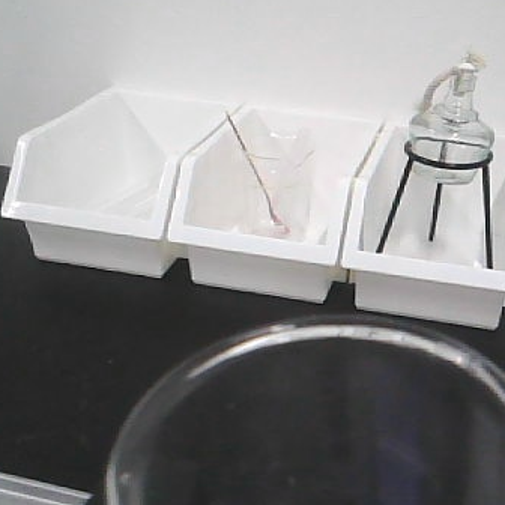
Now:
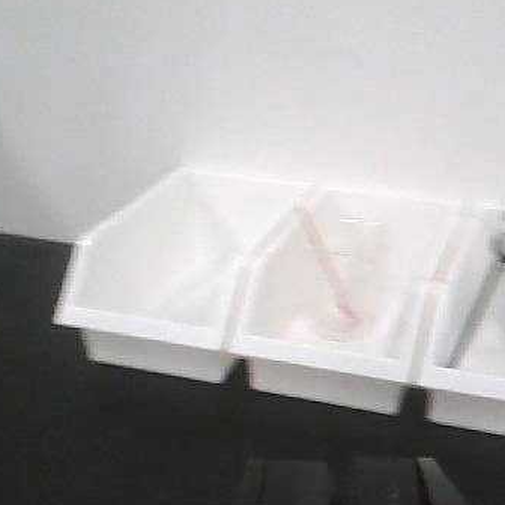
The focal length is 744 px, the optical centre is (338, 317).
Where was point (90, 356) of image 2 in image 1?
[34, 254]
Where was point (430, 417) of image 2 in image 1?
[354, 304]
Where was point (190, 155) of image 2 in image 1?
[127, 77]
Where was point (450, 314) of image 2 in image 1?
[371, 208]
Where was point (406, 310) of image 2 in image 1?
[333, 219]
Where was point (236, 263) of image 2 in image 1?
[174, 162]
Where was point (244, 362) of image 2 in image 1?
[182, 262]
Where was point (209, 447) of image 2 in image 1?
[151, 325]
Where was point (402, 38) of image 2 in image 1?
out of view
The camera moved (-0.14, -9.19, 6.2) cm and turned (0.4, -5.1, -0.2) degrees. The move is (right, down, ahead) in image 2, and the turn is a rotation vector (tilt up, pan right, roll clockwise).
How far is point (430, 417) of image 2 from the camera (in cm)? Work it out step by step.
Match in image 1: (354, 304)
Lens distortion: small
Corrected for the turn = (354, 304) rotated by (-0.4, 5.1, 0.2) degrees = (421, 309)
Shift in y = 309 - 417 = -108 px
Pixels from centre = 309 - 317 = -8 px
Depth = (focal length * move down - pixels from centre * move ahead) / shift = (744 * (-9.19) - (-8) * 6.2) / (-108) = (-6837.36 - (-49.6)) / (-108) = -6787.76 / (-108) = 62.8 cm
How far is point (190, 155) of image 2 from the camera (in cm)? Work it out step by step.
Match in image 1: (127, 77)
Lens distortion: small
Corrected for the turn = (127, 77) rotated by (-0.4, 5.1, 0.2) degrees = (198, 87)
Shift in y = 87 - 155 = -68 px
Pixels from centre = 87 - 317 = -230 px
Depth = (focal length * move down - pixels from centre * move ahead) / shift = (744 * (-9.19) - (-230) * 6.2) / (-68) = (-6837.36 - (-1426)) / (-68) = -5411.36 / (-68) = 79.6 cm
